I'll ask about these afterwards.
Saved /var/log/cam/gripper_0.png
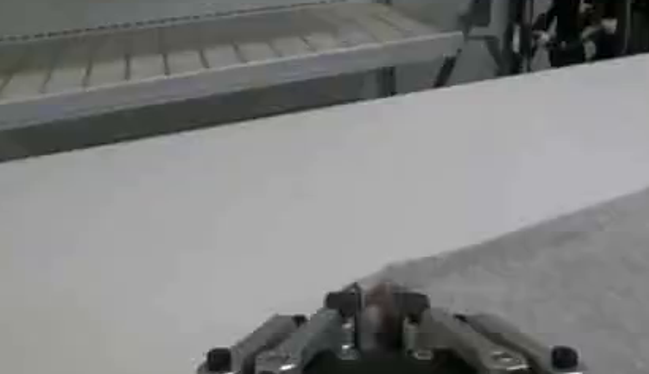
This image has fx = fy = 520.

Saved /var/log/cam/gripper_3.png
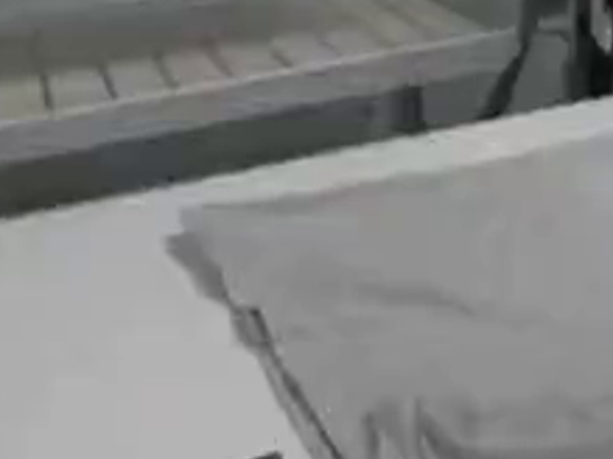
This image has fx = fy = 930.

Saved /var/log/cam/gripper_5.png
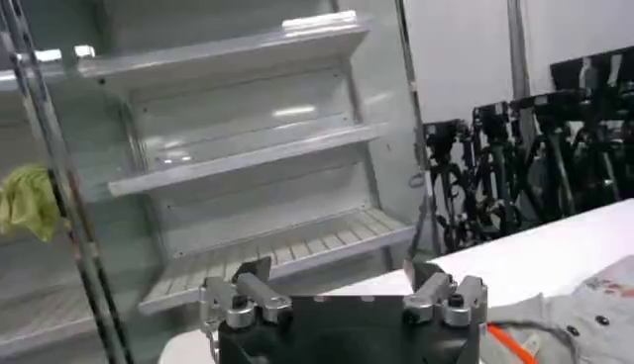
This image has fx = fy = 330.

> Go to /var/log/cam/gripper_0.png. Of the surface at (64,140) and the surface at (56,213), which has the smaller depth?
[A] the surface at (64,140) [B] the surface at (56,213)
B
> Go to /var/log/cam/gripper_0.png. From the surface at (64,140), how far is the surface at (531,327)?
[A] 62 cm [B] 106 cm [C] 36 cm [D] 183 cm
B
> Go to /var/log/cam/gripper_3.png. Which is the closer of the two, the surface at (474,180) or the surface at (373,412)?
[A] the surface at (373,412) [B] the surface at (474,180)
A
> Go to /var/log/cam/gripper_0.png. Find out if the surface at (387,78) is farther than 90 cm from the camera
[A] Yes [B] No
A
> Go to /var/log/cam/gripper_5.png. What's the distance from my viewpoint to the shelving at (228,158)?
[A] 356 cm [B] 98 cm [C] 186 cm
B
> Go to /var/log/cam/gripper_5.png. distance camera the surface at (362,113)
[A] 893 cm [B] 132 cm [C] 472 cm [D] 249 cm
B
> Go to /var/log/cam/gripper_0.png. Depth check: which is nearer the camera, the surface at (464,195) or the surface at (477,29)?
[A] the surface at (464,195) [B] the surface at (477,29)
A
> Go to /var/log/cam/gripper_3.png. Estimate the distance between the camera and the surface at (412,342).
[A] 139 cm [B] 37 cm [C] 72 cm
B
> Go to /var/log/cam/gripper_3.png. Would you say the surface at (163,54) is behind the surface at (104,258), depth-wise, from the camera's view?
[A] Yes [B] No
A
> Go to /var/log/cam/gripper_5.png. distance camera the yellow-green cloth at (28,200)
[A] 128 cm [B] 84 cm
B
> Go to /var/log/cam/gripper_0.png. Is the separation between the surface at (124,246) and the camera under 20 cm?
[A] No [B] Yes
A
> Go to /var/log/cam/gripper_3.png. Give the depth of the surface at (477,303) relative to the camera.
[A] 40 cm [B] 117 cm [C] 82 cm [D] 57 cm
A
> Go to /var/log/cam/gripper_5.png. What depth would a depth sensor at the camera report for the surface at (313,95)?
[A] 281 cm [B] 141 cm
B
